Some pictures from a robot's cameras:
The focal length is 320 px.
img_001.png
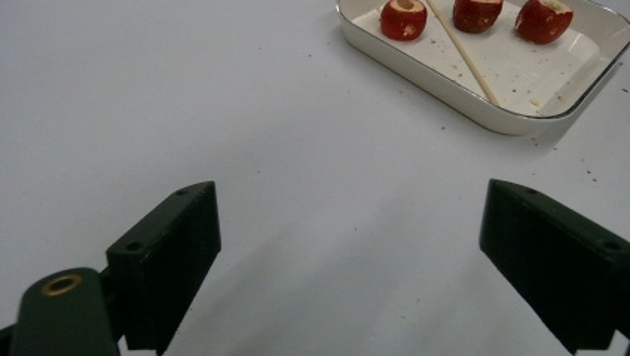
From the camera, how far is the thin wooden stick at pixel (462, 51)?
The camera is separated from the thin wooden stick at pixel (462, 51) by 20.5 cm.
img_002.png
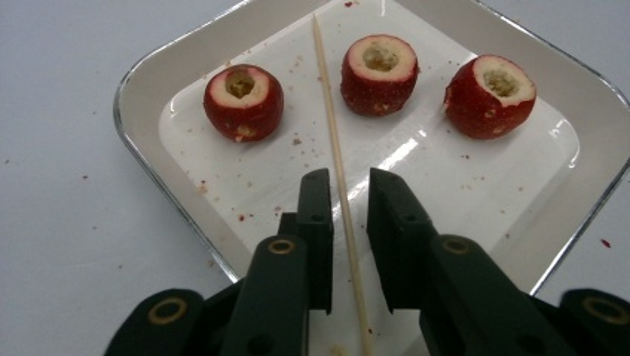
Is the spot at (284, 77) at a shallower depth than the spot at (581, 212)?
No
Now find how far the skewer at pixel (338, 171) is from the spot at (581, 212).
Between the spot at (581, 212) and the skewer at pixel (338, 171), the distance is 8.1 cm.
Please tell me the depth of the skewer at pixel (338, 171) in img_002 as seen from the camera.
Seen from the camera, the skewer at pixel (338, 171) in img_002 lies at a depth of 12.2 cm.
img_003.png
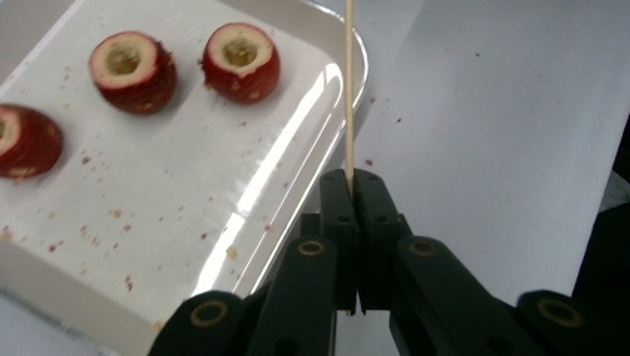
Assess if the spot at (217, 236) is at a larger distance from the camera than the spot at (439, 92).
No
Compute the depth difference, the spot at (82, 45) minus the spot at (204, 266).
The depth offset of the spot at (82, 45) relative to the spot at (204, 266) is 2.1 cm.
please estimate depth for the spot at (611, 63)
Measured from the camera, the spot at (611, 63) is 15.5 cm away.
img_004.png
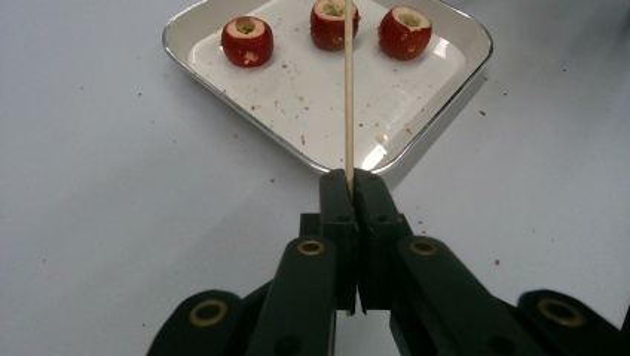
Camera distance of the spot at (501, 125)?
The spot at (501, 125) has a depth from the camera of 18.2 cm.
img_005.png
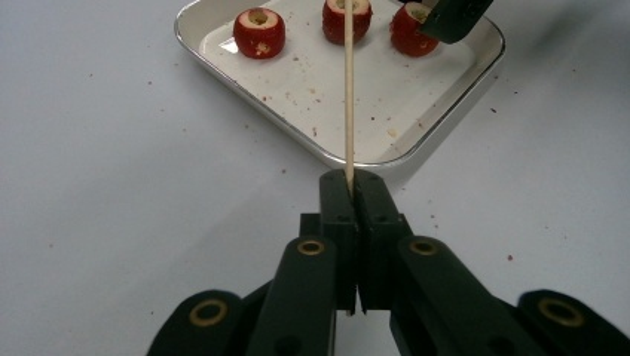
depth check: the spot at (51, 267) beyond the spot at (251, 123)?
No
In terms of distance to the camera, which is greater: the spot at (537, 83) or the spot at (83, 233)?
Between the spot at (537, 83) and the spot at (83, 233), the object deeper in the scene is the spot at (537, 83).
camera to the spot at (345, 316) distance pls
Seen from the camera, the spot at (345, 316) lies at a depth of 12.2 cm.
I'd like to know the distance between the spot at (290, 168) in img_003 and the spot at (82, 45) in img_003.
The direct distance between the spot at (290, 168) in img_003 and the spot at (82, 45) in img_003 works out to 11.1 cm.
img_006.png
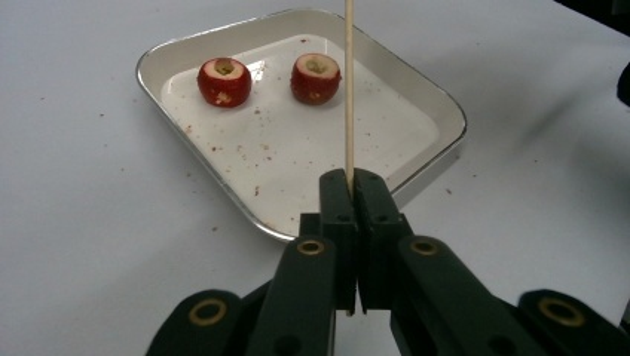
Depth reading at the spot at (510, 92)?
The camera depth at the spot at (510, 92) is 25.4 cm.
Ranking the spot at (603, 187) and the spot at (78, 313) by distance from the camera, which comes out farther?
Between the spot at (603, 187) and the spot at (78, 313), the one lying at greater depth is the spot at (603, 187).
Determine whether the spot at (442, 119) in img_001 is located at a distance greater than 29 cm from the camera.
No
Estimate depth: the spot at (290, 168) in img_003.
The camera is separated from the spot at (290, 168) in img_003 by 13.5 cm.
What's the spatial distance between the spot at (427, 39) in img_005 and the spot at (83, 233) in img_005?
Going straight from the spot at (427, 39) in img_005 to the spot at (83, 233) in img_005 covers 19.7 cm.
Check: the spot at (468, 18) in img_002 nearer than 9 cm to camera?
No
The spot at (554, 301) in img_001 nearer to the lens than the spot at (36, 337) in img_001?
No
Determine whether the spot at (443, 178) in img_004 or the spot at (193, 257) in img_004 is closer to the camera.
Weighing the spot at (443, 178) in img_004 against the spot at (193, 257) in img_004 for camera distance, the nearer is the spot at (193, 257) in img_004.
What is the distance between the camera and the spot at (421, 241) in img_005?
By my estimate, the spot at (421, 241) in img_005 is 7.1 cm from the camera.
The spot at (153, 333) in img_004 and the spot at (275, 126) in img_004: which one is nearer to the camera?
Comparing the spot at (153, 333) in img_004 with the spot at (275, 126) in img_004, the nearer to the camera is the spot at (153, 333) in img_004.
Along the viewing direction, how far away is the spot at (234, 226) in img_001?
The distance from the camera to the spot at (234, 226) in img_001 comes out to 13.3 cm.
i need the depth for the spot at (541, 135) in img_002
From the lens, the spot at (541, 135) in img_002 is about 13.1 cm away.
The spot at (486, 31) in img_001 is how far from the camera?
The distance from the camera to the spot at (486, 31) in img_001 is 22.1 cm.
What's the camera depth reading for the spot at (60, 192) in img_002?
The camera sees the spot at (60, 192) in img_002 at a depth of 11.9 cm.
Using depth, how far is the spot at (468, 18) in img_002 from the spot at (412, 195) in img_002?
The distance from the spot at (468, 18) in img_002 to the spot at (412, 195) in img_002 is 11.0 cm.
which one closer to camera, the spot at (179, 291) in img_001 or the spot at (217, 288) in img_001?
Comparing the spot at (179, 291) in img_001 and the spot at (217, 288) in img_001, the smaller distance from the camera belongs to the spot at (179, 291) in img_001.
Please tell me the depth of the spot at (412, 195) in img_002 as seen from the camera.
The distance between the lens and the spot at (412, 195) in img_002 is 8.2 cm.
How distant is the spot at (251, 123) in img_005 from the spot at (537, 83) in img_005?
The actual distance between the spot at (537, 83) in img_005 and the spot at (251, 123) in img_005 is close to 17.7 cm.
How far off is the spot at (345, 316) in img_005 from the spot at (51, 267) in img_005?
The estimated distance from the spot at (345, 316) in img_005 to the spot at (51, 267) in img_005 is 11.5 cm.
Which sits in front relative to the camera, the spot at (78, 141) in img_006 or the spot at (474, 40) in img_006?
Between the spot at (78, 141) in img_006 and the spot at (474, 40) in img_006, the one that comes first in depth is the spot at (78, 141) in img_006.
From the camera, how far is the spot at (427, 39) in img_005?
The camera is separated from the spot at (427, 39) in img_005 by 18.5 cm.
